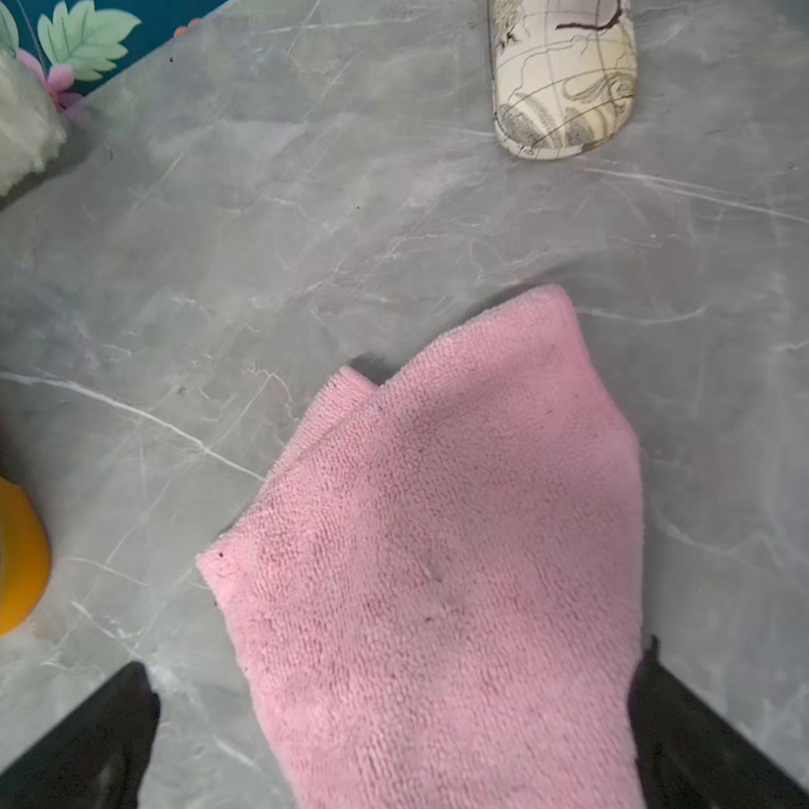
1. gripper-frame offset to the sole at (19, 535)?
left: 0.185 m; down: 0.074 m; forward: 0.132 m
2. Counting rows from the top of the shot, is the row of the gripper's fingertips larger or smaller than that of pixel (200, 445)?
larger
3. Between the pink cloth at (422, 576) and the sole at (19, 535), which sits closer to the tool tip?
the pink cloth
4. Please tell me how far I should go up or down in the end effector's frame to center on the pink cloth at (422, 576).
down: 0.032 m
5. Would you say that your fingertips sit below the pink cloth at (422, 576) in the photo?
yes
